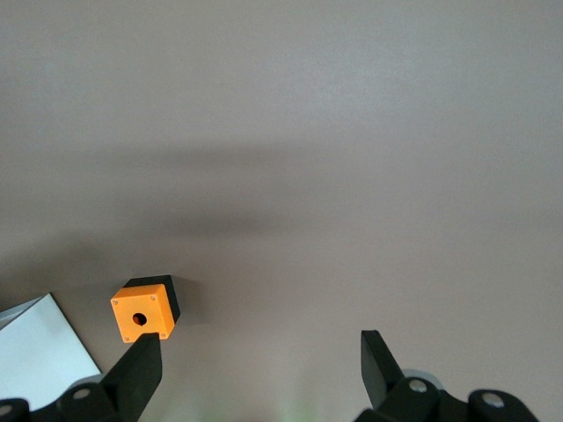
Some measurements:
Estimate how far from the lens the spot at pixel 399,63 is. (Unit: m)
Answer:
About 0.454 m.
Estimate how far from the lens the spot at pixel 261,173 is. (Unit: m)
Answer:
About 0.501 m.
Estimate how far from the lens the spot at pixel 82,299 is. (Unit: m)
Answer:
About 0.568 m.
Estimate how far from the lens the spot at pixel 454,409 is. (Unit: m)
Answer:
About 0.100 m.
